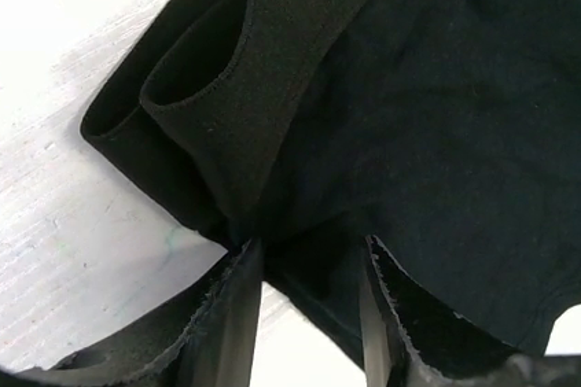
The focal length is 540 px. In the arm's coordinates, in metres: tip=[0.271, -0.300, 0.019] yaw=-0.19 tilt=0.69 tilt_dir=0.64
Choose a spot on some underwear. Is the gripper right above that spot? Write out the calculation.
Underwear: at (496, 95)
Spot straight below the gripper: (297, 230)
Offset right in the image: about 0.073 m
Offset up in the image: about 0.031 m
Image right, in the arm's axes = (cos(yaw), sin(yaw)) = (cos(-0.19), sin(-0.19)) = (0.982, -0.189)
Image up, in the arm's axes = (-sin(yaw), cos(yaw)) = (0.189, 0.982)
Move = offset right * image right + offset up * image up = 0.073 * (0.982, -0.189) + 0.031 * (0.189, 0.982) = (0.078, 0.017) m
Target = tip + move = (0.271, -0.300) + (0.078, 0.017) = (0.349, -0.283) m
Distance to move = sqrt(0.078^2 + 0.017^2) = 0.080 m
Lined up (within 0.02 m)? 0.080 >= 0.02, so no
